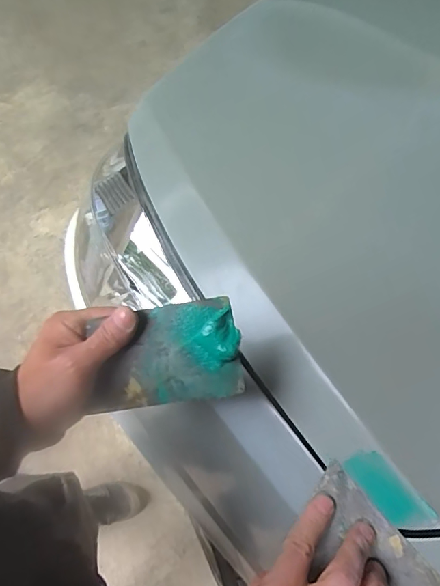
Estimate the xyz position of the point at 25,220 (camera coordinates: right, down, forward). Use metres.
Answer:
(-0.690, -0.258, 1.554)

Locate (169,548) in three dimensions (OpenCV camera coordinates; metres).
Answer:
(-0.135, 0.687, 1.178)

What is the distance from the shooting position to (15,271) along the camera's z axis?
1.472 meters

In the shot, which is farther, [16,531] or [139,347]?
[16,531]

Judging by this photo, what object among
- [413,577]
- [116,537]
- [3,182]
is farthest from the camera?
[3,182]

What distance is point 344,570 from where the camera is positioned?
0.903ft

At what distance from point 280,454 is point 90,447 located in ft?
3.300

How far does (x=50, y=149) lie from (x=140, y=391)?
5.280ft

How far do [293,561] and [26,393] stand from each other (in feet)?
0.704

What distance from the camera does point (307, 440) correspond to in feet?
1.143

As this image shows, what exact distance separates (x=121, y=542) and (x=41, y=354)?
1064mm

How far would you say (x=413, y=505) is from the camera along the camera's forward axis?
0.300m

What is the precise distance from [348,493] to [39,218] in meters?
1.506

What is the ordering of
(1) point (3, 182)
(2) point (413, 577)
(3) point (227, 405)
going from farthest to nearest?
(1) point (3, 182)
(3) point (227, 405)
(2) point (413, 577)

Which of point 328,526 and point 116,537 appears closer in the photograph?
point 328,526

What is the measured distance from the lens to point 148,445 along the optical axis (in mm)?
796

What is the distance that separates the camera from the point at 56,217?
5.212 feet

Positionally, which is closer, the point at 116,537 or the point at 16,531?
the point at 16,531

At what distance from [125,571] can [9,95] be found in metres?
1.791

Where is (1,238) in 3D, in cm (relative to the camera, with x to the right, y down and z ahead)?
(-75.0, -18.6, 149.8)

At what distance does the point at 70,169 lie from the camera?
1.667 meters

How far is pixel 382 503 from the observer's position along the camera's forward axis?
0.312m

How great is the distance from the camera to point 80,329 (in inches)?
12.80
